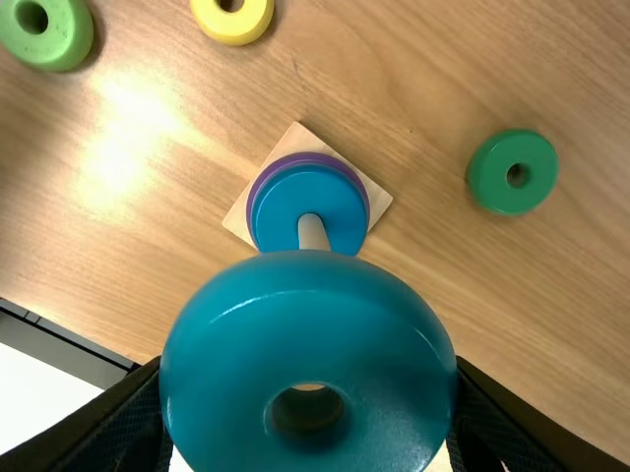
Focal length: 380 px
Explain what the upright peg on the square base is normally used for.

It is normally used for stacking rings on.

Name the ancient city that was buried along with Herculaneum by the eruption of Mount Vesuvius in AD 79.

Pompeii

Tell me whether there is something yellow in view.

Yes, there is something yellow at the top of the view.

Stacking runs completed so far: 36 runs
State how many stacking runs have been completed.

36 runs

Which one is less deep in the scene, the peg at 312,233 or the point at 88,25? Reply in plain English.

The peg at 312,233.

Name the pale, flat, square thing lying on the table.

A wooden base for a peg

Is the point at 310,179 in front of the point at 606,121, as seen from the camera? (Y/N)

Y

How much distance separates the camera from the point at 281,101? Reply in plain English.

252 millimeters, roughly.

